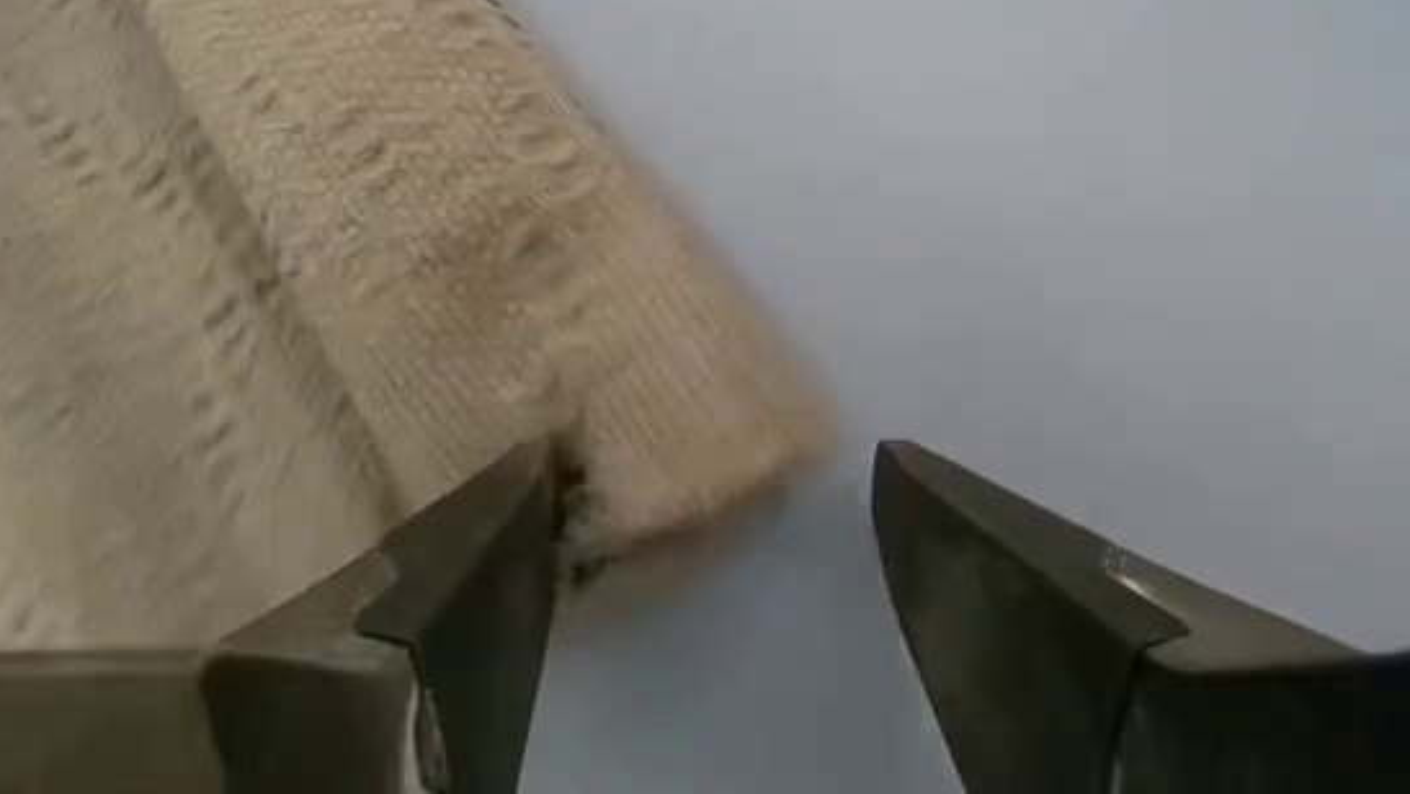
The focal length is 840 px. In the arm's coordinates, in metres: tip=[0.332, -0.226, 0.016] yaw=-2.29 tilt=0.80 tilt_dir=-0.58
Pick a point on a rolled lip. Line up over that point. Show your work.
Rolled lip: at (658, 424)
Going straight down, the gripper lands at: (715, 482)
Error right in the image ~ -0.007 m
Error up in the image ~ 0.008 m
Image right, in the arm's axes = (cos(yaw), sin(yaw)) = (cos(-2.29), sin(-2.29)) = (-0.659, -0.752)
Image up, in the arm's axes = (-sin(yaw), cos(yaw)) = (0.752, -0.659)
Move = error right * image right + error up * image up = -0.007 * (-0.659, -0.752) + 0.008 * (0.752, -0.659) = (0.011, 0.000) m
New position = tip + move = (0.332, -0.226) + (0.011, 0.000) = (0.343, -0.226) m
Distance to move = sqrt(0.011**2 + 0.000**2) = 0.011 m
Lined up to begin with (within 0.02 m)? 0.011 < 0.02, so yes
